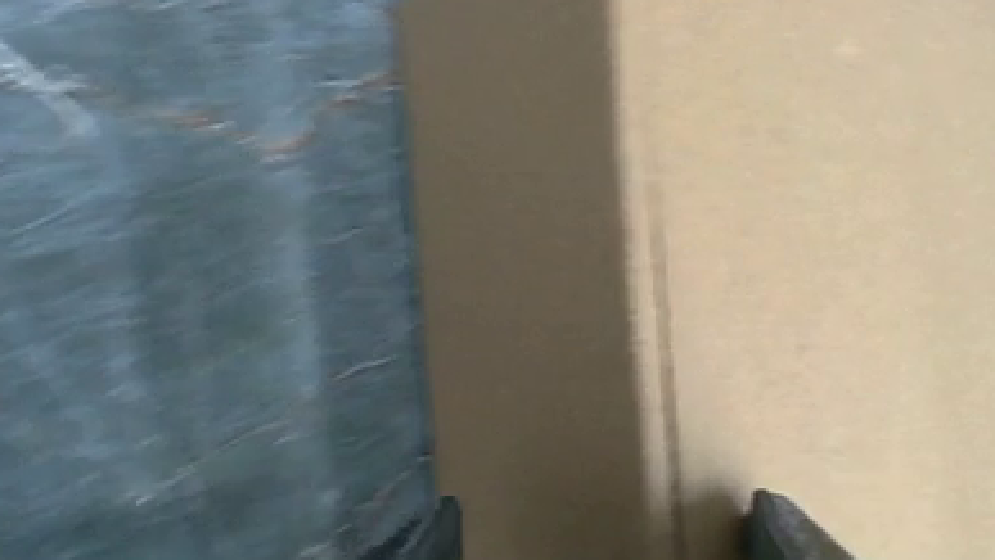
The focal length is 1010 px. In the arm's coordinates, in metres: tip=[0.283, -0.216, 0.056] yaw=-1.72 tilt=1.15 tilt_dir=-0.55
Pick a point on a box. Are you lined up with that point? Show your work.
Box: at (795, 206)
Going straight down, the gripper lands at: (602, 521)
Error right in the image ~ 0.027 m
Error up in the image ~ 0.049 m
Image right, in the arm's axes = (cos(yaw), sin(yaw)) = (cos(-1.72), sin(-1.72)) = (-0.149, -0.989)
Image up, in the arm's axes = (-sin(yaw), cos(yaw)) = (0.989, -0.149)
Move = error right * image right + error up * image up = 0.027 * (-0.149, -0.989) + 0.049 * (0.989, -0.149) = (0.044, -0.034) m
Goal = tip + move = (0.283, -0.216) + (0.044, -0.034) = (0.327, -0.250) m
Length of the move = sqrt(0.044**2 + (-0.034)**2) = 0.056 m
Lined up (within 0.02 m)? 0.056 >= 0.02, so no
